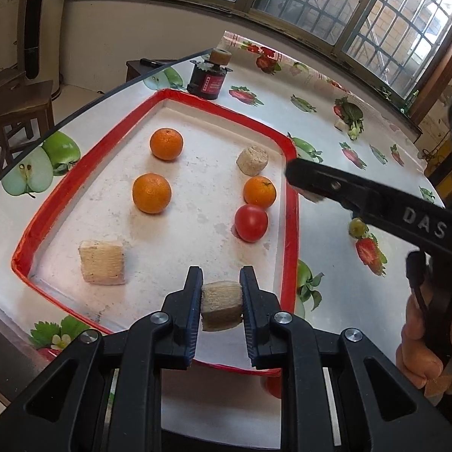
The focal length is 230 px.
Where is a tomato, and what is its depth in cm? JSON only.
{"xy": [251, 218], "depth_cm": 20.5}
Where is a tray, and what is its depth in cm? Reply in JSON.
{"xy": [91, 204], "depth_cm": 18.7}
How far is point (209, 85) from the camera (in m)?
0.351
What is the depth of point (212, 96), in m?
0.372
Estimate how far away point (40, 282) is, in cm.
13.2
